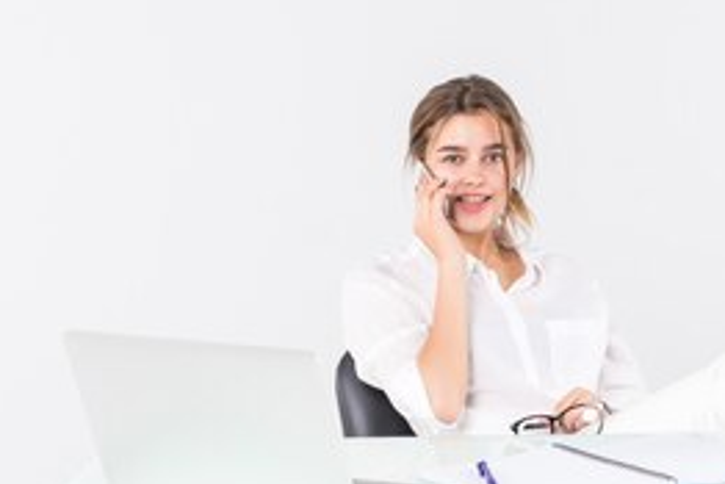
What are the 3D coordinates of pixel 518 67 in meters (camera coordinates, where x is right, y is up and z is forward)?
(0.39, 0.44, 5.40)

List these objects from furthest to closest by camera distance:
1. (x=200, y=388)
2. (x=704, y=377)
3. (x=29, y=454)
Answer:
(x=29, y=454), (x=704, y=377), (x=200, y=388)

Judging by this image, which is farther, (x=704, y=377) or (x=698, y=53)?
(x=698, y=53)

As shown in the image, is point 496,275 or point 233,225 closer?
point 496,275

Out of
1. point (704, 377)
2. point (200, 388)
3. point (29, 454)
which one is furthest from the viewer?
point (29, 454)

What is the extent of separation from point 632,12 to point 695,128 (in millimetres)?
335

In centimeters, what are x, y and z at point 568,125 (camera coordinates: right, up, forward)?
(52, 29, 541)

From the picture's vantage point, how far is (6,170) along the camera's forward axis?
535 centimetres

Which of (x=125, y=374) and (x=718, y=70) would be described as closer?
(x=125, y=374)

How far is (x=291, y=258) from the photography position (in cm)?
538

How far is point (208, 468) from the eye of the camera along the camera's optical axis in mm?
2139

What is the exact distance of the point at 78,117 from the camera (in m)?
5.37

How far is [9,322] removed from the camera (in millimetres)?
5377

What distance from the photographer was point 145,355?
212 cm

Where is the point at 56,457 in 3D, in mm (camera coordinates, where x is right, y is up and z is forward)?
(-741, -524, 5292)

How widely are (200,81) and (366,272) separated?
2047 millimetres

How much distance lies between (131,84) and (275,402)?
135 inches

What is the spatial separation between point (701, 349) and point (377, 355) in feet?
7.21

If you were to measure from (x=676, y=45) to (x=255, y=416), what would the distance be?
11.6 ft

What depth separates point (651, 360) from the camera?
522 cm

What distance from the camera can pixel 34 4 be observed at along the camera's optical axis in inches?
210

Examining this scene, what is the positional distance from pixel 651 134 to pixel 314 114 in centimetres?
85

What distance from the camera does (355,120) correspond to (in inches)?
212
